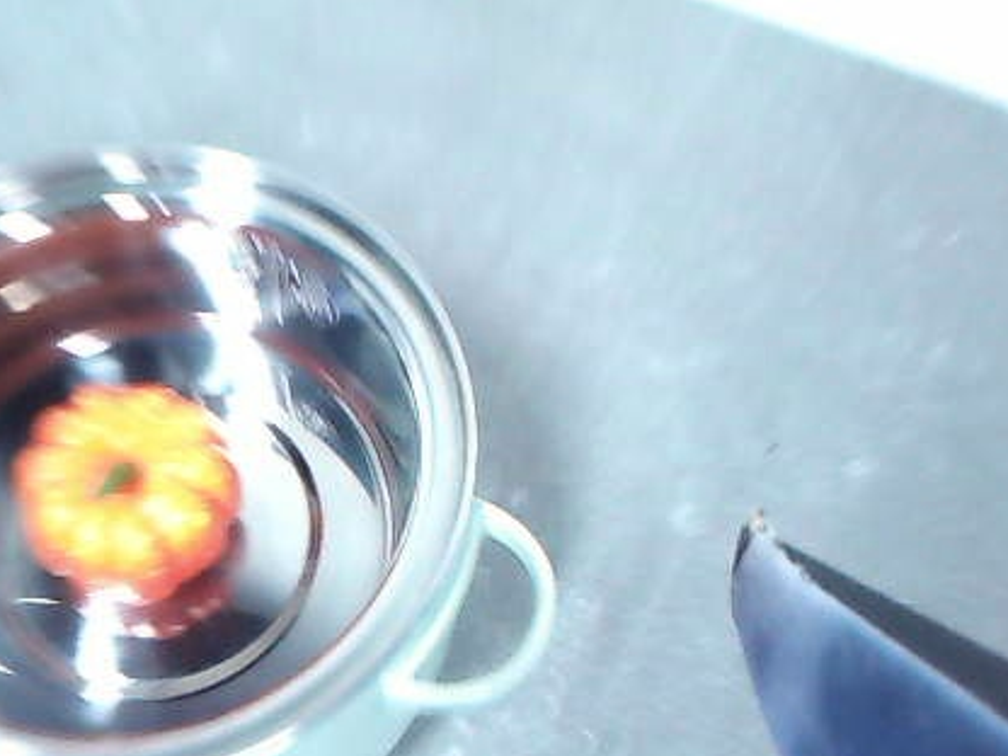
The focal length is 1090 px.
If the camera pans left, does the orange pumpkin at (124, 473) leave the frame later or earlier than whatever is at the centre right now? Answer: Later
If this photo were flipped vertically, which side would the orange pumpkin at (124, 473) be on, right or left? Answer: Left
